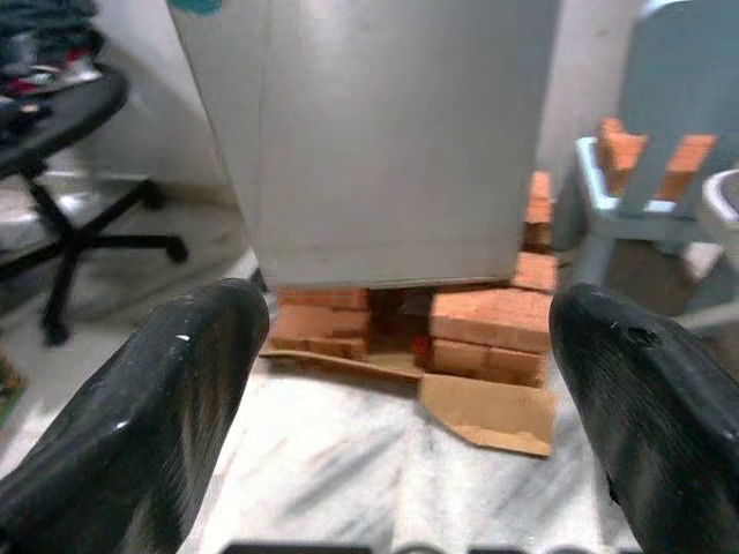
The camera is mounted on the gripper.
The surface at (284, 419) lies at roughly 92.3 cm from the camera.
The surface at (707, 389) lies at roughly 6.1 cm from the camera.
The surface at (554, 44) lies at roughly 51.2 cm from the camera.
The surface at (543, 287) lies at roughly 85.0 cm from the camera.
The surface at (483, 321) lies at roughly 82.3 cm from the camera.
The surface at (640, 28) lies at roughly 58.0 cm from the camera.
